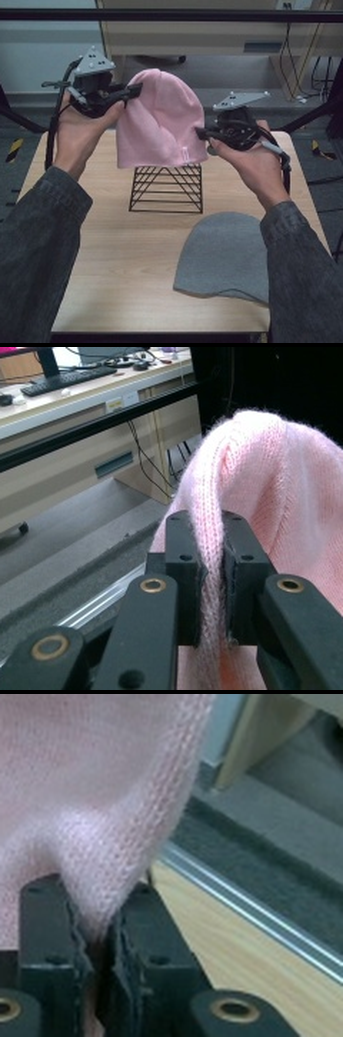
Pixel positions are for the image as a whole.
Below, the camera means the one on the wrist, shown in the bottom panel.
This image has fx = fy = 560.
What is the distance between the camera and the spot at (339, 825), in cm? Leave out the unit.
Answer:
160
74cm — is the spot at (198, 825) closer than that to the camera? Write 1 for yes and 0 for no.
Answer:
0
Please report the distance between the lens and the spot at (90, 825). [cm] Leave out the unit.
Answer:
10
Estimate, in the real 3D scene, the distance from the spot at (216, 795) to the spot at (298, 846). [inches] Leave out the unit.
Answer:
10
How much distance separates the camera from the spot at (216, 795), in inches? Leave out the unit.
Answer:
62
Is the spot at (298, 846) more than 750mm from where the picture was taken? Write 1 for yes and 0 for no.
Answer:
1
